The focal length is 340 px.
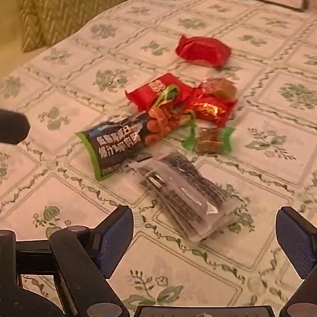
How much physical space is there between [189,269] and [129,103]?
0.200 m

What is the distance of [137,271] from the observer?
22.8cm

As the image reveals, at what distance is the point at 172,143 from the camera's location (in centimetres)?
31.4

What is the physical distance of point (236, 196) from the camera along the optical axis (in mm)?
265

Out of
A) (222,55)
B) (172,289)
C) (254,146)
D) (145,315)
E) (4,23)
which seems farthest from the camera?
(4,23)

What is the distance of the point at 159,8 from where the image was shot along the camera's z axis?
54.1 centimetres

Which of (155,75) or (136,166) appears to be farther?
(155,75)

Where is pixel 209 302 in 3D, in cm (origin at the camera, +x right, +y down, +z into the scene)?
(3.0, 9.3, 20.6)

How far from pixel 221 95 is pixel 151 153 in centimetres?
9.4

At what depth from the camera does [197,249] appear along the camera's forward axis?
0.236 m

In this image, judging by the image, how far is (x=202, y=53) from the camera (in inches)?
15.59

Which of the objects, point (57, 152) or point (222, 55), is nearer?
point (57, 152)

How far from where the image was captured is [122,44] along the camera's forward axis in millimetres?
462

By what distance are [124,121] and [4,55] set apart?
3.664 feet

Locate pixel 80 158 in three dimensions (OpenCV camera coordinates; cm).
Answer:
(-7.2, 0.0, 30.9)

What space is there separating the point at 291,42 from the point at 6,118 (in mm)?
403

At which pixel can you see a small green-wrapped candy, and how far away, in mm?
[210, 140], 294 mm

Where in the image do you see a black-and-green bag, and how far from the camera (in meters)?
(118, 142), 0.291 meters

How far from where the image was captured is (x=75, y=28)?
1.161 metres

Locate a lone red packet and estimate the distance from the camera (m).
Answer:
(204,50), 0.393 m
